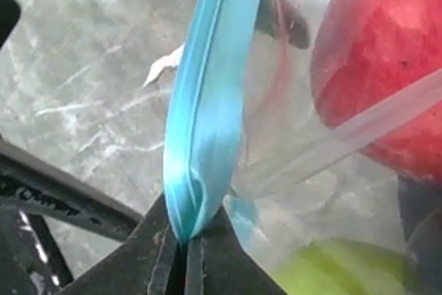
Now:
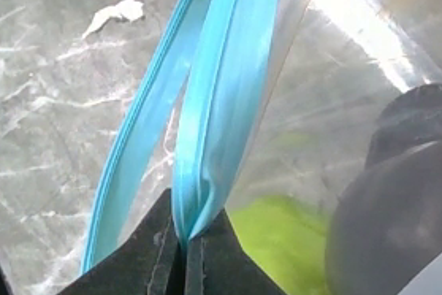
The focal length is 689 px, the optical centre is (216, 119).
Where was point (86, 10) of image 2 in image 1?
[143, 62]
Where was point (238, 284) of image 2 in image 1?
on the gripper
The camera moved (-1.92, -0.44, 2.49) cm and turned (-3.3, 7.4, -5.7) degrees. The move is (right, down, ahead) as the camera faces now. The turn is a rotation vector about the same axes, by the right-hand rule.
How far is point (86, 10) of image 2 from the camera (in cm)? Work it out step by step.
Match in image 1: (143, 62)
Lens distortion: small
Corrected for the turn = (143, 62) rotated by (3.3, -7.4, 5.7) degrees = (59, 8)
Disparity in x = 59 − 86 = -27 px
Pixels from centre = 59 − 216 = -157 px
Depth = (focal length × move right − pixels from centre × move ahead) ÷ disparity = (689 × (-1.92) − (-157) × 2.49) ÷ (-27) = (-1322.88 − (-390.93)) ÷ (-27) = -931.95 ÷ (-27) = 34.5 cm
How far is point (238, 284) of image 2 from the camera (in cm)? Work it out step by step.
Match in image 1: it moves with the camera, so can't triangulate
Estimated depth ≈ 9.0 cm
